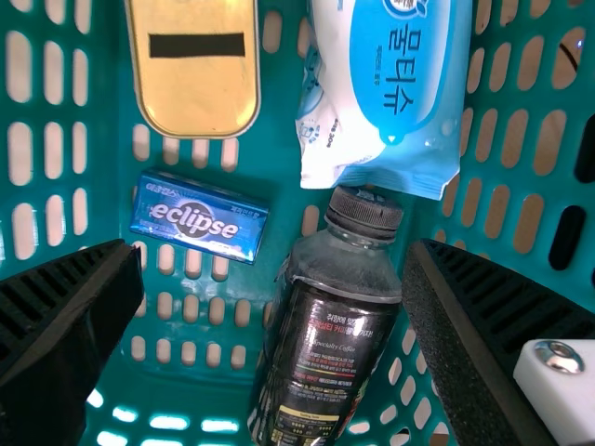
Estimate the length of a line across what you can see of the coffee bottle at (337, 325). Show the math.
Real span: about 6.3 cm
Edge pixels: (274, 307), (386, 339)
Span in the image = sqrt((386 - 274)^2 + (339 - 307)^2) = 116 px
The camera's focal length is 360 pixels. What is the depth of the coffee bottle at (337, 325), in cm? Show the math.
Depth = focal length * real span / span in the image = 360 * 6.3 / 116 = 19.6 cm
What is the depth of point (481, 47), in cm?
18.5
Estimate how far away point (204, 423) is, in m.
0.246
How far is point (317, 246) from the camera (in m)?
0.198
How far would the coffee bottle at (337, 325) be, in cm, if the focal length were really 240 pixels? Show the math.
Depth = focal length * real span / span in the image = 240 * 6.3 / 116 = 13.0 cm
